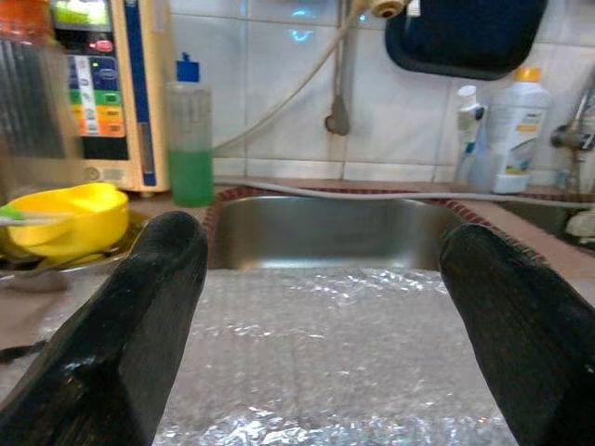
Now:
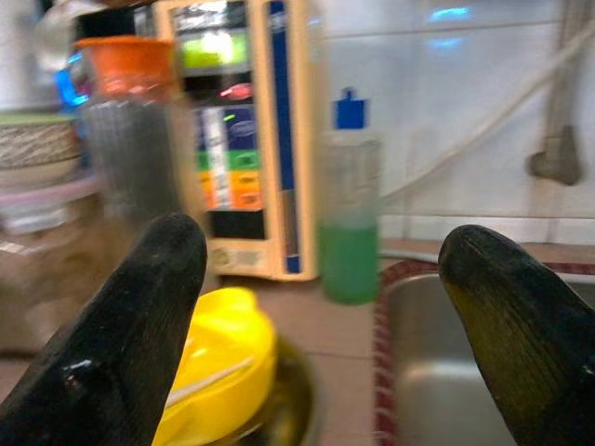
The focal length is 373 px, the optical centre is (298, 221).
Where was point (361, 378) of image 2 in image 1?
hidden
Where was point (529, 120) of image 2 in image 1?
[323, 92]
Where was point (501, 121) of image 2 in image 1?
[306, 91]
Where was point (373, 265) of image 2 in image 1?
[208, 180]
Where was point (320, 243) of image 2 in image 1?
[169, 163]
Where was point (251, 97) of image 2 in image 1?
[112, 50]
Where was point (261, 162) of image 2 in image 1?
[122, 100]
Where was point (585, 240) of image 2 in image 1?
[362, 177]
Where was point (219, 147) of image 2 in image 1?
[87, 86]
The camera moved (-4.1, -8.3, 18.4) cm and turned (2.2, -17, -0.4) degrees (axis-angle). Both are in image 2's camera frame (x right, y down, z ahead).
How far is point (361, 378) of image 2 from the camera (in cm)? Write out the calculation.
Match in image 1: hidden, so can't triangulate
Estimated depth ≈ 28.0 cm
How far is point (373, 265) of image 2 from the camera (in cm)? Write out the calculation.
Match in image 1: (208, 180)
Lens distortion: small
Corrected for the turn = (208, 180) rotated by (-2.2, 17, 0.4) degrees = (321, 195)
Parallax in y = 195 - 265 = -70 px
Pixels from centre = 195 - 221 = -26 px
Depth = (focal length × move down - pixels from centre × move ahead) / parallax = (373 × (-8.3) - (-26) × 18.4) / (-70) = (-3095.9 - (-478.4)) / (-70) = -2617.5 / (-70) = 37.4 cm
